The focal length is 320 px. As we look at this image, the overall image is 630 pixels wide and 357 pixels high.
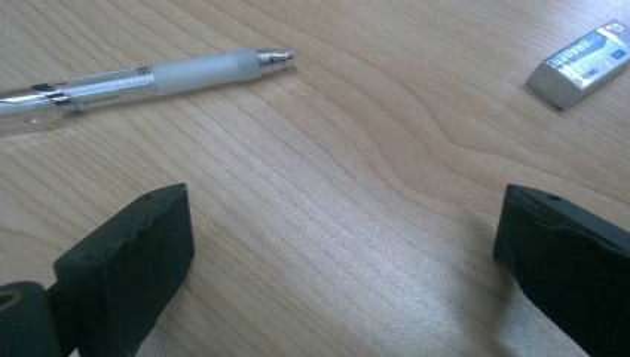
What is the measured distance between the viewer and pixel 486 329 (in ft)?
0.290

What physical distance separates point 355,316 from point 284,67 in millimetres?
97

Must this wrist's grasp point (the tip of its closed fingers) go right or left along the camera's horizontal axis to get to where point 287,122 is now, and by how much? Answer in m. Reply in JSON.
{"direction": "left", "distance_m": 0.019}

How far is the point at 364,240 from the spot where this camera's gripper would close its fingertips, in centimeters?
1.9

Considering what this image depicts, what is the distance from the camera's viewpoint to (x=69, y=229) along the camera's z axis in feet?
0.333

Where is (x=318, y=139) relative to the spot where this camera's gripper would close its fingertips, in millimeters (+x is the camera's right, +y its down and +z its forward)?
(-7, -21, 4)

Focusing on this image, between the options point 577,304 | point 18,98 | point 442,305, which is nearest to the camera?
point 577,304

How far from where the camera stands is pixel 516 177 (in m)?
0.109

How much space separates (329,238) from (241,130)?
0.051 metres

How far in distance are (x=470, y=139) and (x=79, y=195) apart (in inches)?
5.37

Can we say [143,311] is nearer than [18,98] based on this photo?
Yes

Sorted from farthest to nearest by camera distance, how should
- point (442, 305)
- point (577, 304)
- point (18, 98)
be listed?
point (18, 98) → point (442, 305) → point (577, 304)

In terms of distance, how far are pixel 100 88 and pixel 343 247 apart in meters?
0.104

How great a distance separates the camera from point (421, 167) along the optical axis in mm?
111

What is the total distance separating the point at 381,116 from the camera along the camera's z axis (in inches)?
4.77

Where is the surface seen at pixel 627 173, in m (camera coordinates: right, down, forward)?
(0.107, -0.002, 0.110)

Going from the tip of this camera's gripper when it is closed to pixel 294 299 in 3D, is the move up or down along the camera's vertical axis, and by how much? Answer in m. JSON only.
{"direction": "down", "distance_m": 0.028}

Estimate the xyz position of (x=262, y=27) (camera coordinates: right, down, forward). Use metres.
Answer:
(-0.023, -0.067, 0.143)

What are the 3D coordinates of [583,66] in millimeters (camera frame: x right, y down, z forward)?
(98, -41, 117)

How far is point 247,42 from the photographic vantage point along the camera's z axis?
13.9 centimetres

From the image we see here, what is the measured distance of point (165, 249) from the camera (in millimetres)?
73

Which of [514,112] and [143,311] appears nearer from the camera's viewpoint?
[143,311]

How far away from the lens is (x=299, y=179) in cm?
10.9

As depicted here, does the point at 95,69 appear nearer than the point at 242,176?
No

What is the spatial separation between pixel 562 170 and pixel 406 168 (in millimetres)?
54

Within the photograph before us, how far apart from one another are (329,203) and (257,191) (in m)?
0.024

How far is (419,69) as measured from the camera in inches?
5.18
